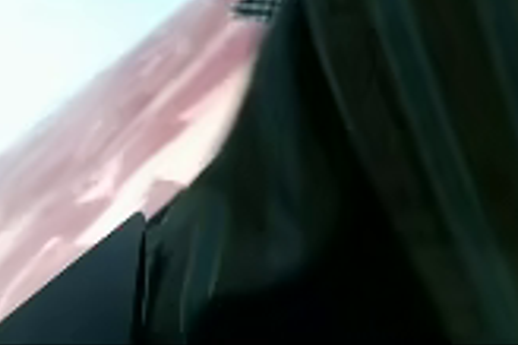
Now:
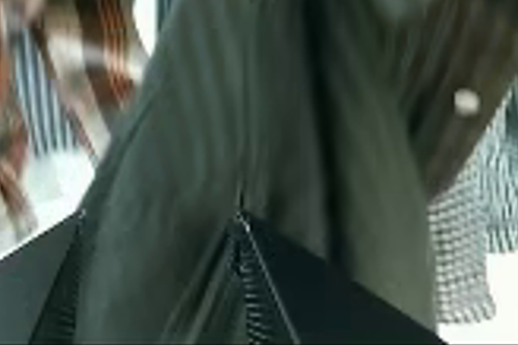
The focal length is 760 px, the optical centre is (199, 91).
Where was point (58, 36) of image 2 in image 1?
out of view
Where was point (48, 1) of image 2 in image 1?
out of view
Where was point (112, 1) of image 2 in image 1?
out of view
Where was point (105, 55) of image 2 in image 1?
out of view
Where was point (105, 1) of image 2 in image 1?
out of view
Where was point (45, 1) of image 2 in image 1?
out of view
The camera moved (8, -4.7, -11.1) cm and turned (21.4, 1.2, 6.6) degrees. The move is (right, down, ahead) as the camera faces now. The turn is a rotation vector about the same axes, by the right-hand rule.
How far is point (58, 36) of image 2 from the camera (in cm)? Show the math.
Same point in image 1: out of view, so can't triangulate
Depth by eye: about 95.1 cm
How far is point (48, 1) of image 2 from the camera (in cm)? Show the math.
Same point in image 1: out of view, so can't triangulate
Depth by eye: about 93.2 cm
